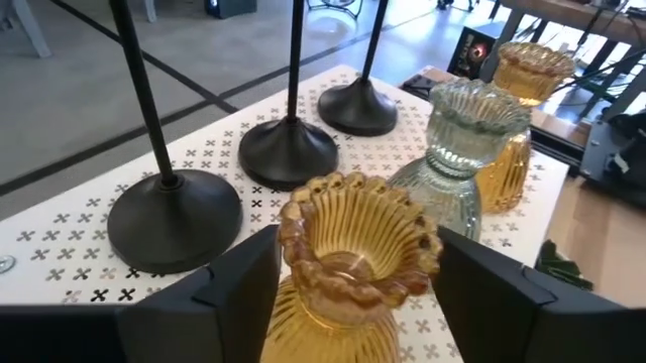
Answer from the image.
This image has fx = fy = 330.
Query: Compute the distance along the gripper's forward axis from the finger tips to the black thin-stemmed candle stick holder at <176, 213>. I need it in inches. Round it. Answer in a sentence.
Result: To be level with the black thin-stemmed candle stick holder at <176, 213>, the gripper must still advance 2 in.
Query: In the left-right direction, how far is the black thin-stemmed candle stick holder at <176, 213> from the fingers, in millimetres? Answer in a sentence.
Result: The left/right gap between the gripper fingers and the black thin-stemmed candle stick holder at <176, 213> measures 89 mm to the left.
